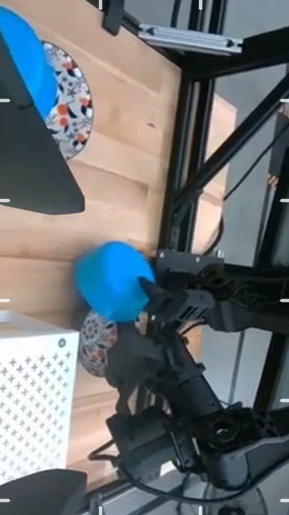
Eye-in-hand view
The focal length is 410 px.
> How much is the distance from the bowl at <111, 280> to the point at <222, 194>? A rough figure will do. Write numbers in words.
four hundred eight millimetres
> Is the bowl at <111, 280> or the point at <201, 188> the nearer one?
the bowl at <111, 280>
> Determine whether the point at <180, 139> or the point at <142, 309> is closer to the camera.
the point at <142, 309>
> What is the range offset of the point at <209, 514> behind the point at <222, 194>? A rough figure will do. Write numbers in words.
one thousand six hundred seventy-one millimetres
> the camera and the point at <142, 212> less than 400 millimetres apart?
no
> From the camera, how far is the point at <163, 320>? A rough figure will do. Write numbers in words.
four hundred ninety-seven millimetres
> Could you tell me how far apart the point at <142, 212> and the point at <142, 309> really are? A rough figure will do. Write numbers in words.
one hundred ninety-seven millimetres
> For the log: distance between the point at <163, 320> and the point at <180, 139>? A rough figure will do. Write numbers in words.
three hundred forty-seven millimetres
